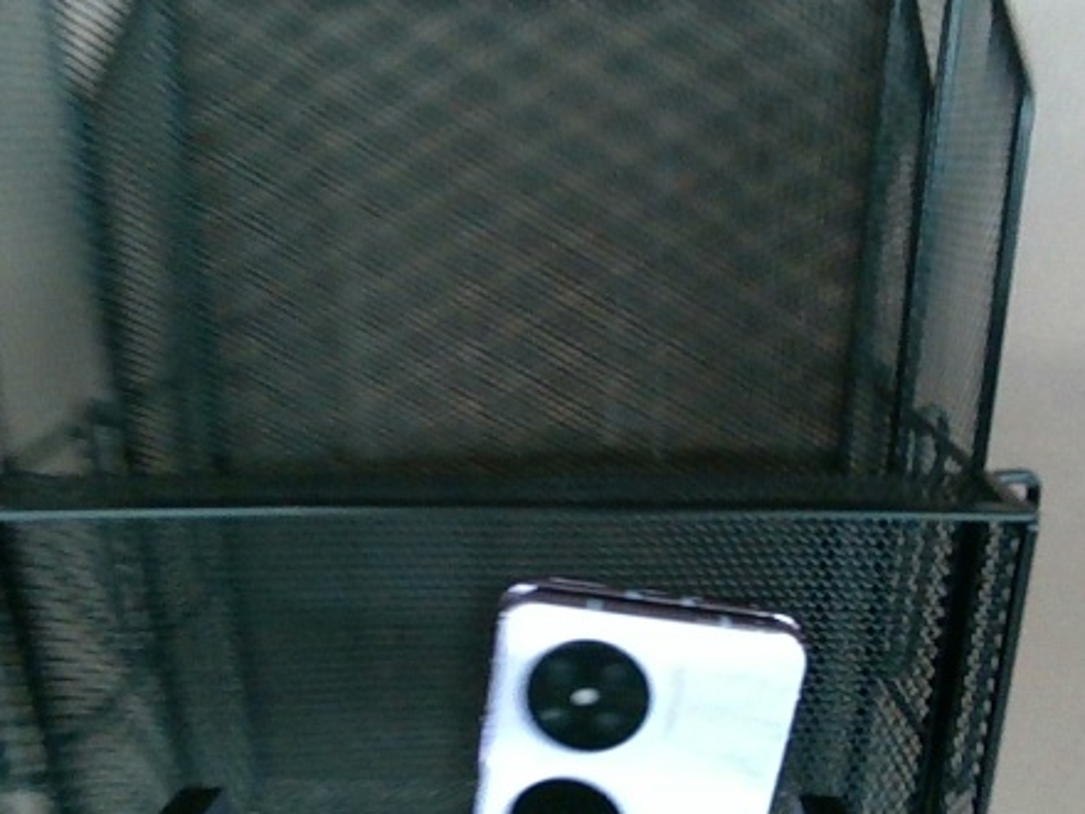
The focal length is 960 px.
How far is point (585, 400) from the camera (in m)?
0.355
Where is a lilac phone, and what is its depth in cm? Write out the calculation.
Position in the image: (639, 780)
Edges: (482, 728), (780, 770)
Span in the image = sqrt((780 - 482)^2 + (770 - 728)^2) = 301 px
Physical span: about 7.7 cm
Depth = focal length * physical span / span in the image = 960 * 7.7 / 301 = 24.6 cm
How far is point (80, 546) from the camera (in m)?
0.267
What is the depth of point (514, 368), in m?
0.352
